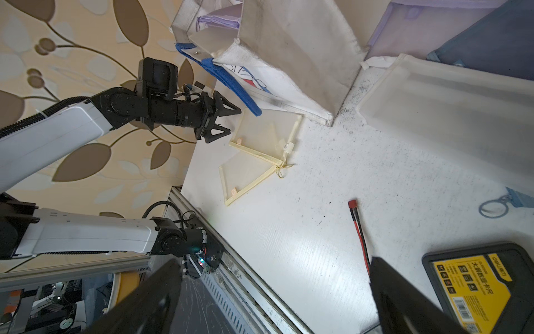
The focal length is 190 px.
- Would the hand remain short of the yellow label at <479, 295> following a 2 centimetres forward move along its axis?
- Yes
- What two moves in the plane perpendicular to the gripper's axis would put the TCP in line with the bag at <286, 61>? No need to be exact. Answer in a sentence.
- Move the gripper 2 centimetres to the right and 9 centimetres up.
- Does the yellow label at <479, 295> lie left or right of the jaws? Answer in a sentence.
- To line up with the yellow label at <479, 295>, the gripper must shift right.
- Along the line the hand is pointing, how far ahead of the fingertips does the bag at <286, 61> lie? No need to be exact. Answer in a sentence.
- Measured along the approach axis, the fingertips are short of the bag at <286, 61> by 23 centimetres.
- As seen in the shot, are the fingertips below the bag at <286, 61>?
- Yes.
